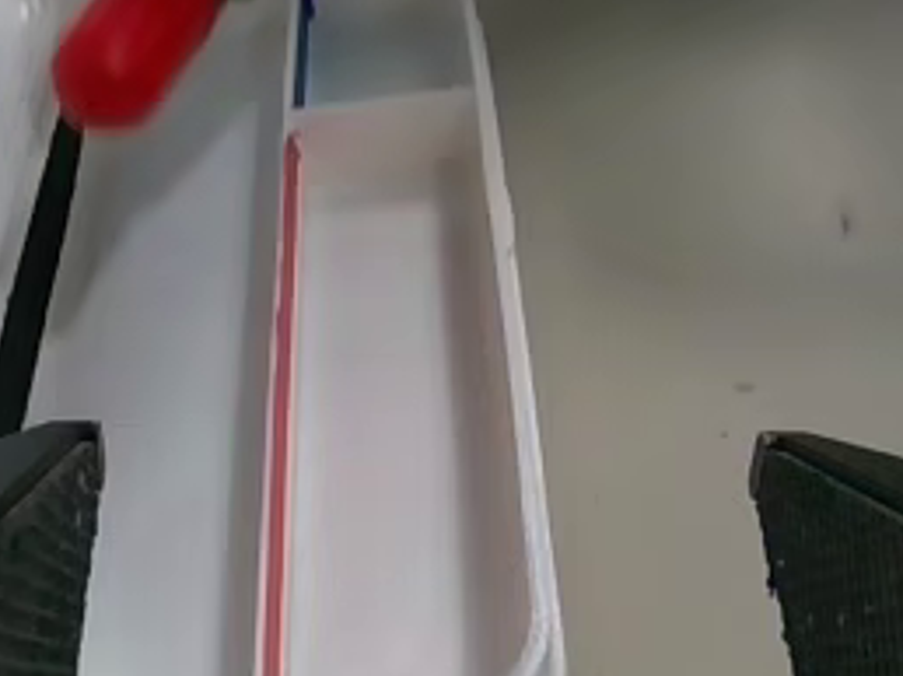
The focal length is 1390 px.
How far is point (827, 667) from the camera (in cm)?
9.3
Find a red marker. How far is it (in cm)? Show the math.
Location: (155, 5)
Edge pixels: (88, 6), (179, 67)
Size in pixels = √((179 − 88)² + (67 − 6)²) = 110 px
Physical size ≈ 1.6 cm
Depth = focal length × physical size / size in pixels = 1390 × 1.6 / 110 = 20.2 cm
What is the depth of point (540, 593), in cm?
17.6
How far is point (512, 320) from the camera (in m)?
0.218
